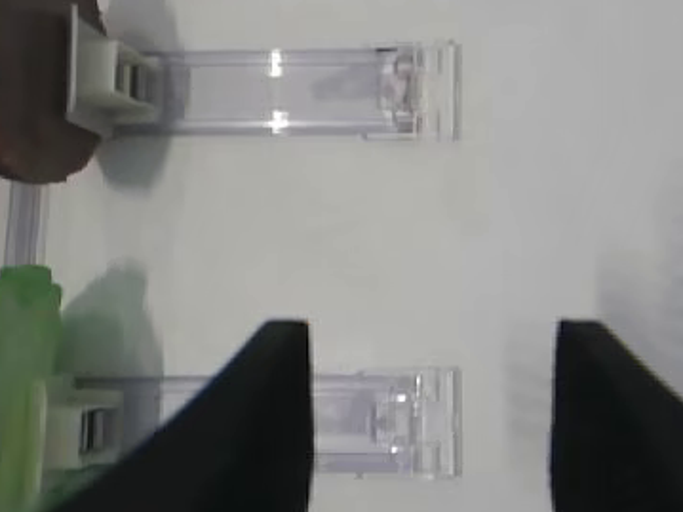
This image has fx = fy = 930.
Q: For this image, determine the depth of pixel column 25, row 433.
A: It's about 32.4 cm away.
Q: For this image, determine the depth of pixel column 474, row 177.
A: It's about 35.4 cm away.
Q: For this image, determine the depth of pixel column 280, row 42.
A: It's about 37.2 cm away.
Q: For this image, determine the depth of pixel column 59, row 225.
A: It's about 38.4 cm away.
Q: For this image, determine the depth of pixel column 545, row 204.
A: It's about 34.8 cm away.
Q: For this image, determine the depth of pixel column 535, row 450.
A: It's about 34.4 cm away.
